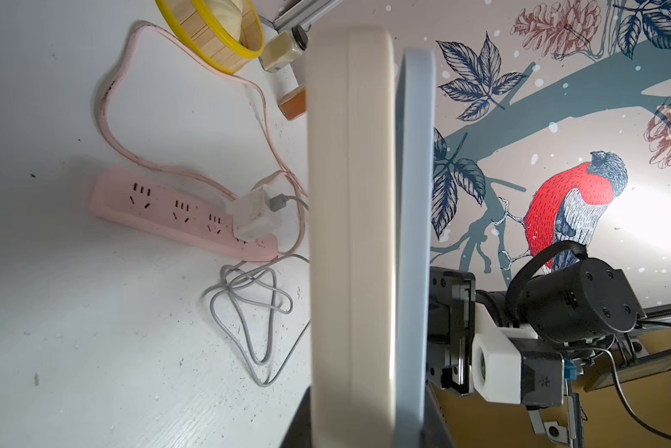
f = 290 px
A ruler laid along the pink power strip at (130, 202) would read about 9.5 inches.
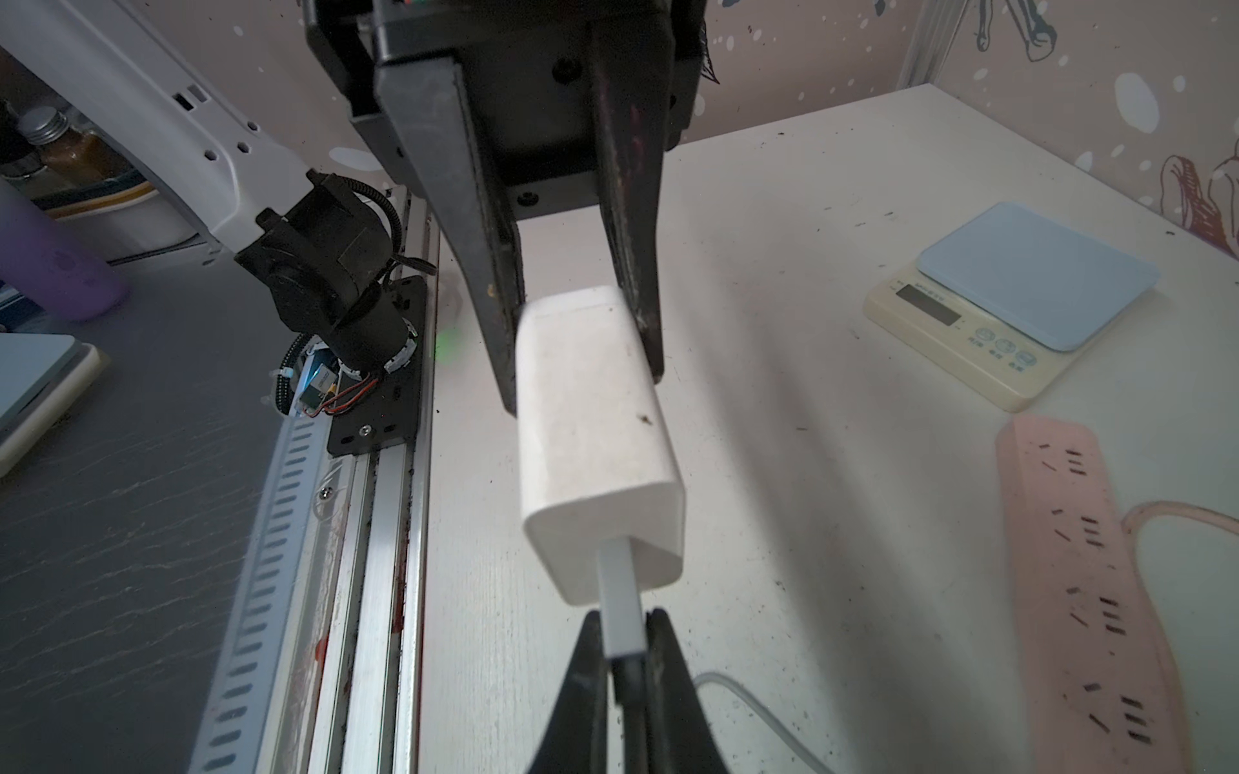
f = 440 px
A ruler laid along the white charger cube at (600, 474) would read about 2.2 inches.
